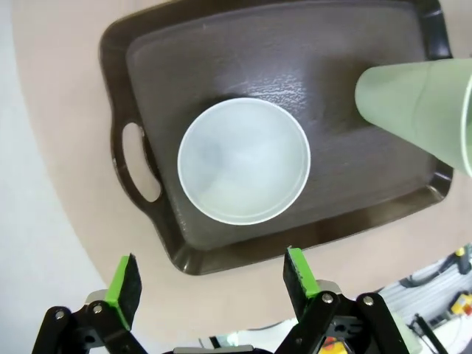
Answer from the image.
Please check if the white bowl's width goes beyond 0.3 m. True or false? False
